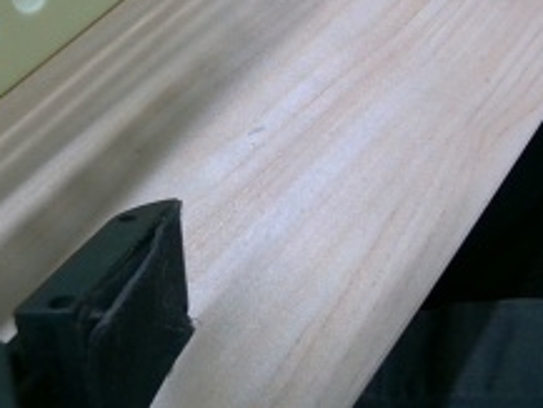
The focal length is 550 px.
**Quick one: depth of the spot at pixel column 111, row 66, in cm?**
Estimated at 15.1 cm.

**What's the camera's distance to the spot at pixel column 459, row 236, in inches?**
Maybe 5.1 in.

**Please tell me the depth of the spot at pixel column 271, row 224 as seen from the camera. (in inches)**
Looks like 5.2 in.

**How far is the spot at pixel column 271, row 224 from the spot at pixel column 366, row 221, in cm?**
That's roughly 2.3 cm.

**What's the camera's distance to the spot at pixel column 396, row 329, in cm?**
It's 12.0 cm away.

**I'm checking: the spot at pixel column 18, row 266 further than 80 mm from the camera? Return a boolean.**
true

